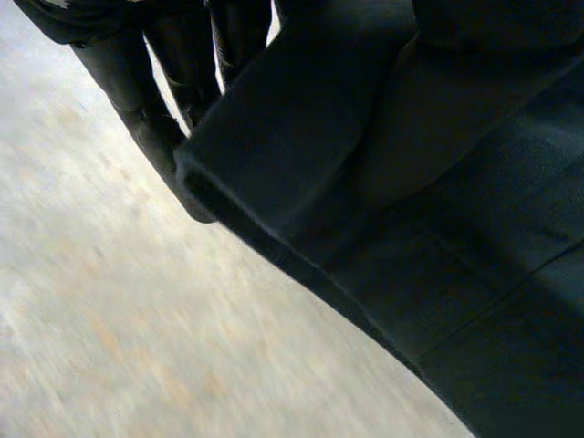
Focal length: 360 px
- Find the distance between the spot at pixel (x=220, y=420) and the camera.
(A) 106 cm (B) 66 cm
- (B) 66 cm
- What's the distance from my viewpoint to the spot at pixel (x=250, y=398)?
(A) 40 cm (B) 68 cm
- (B) 68 cm
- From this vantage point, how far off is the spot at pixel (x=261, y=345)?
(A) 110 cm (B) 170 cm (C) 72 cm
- (C) 72 cm
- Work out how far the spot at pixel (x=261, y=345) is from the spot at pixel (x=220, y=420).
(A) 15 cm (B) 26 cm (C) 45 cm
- (A) 15 cm
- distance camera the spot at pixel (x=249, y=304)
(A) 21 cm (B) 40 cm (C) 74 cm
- (C) 74 cm
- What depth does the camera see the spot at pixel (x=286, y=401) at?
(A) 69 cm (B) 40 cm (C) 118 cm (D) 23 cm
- (A) 69 cm
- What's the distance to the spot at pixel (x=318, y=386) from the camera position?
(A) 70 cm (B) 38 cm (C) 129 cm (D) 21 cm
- (A) 70 cm
